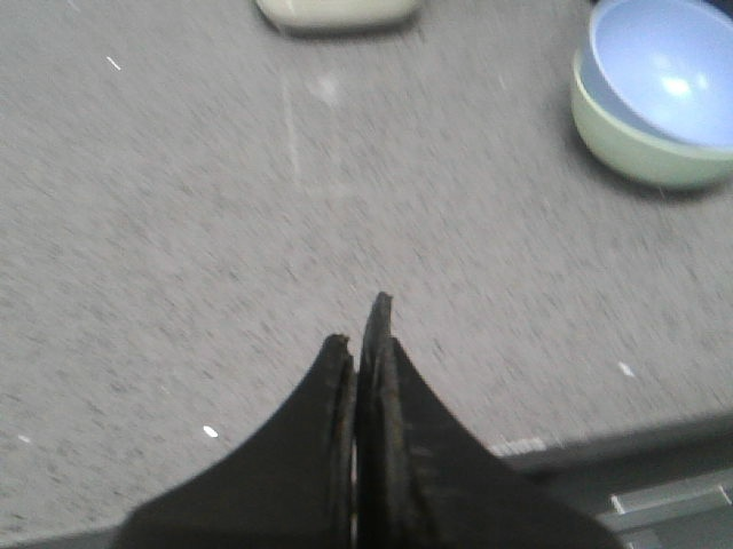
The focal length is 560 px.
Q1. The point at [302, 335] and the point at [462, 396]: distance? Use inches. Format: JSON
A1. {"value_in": 3.6}

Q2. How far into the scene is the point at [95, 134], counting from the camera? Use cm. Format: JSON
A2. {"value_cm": 41.2}

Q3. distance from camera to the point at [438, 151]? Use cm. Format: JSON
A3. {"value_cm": 41.7}

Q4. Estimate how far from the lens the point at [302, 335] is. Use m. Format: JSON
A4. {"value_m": 0.315}

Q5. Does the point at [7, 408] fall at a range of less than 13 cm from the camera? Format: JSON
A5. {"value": false}

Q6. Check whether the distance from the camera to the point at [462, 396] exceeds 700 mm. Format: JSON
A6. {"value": false}

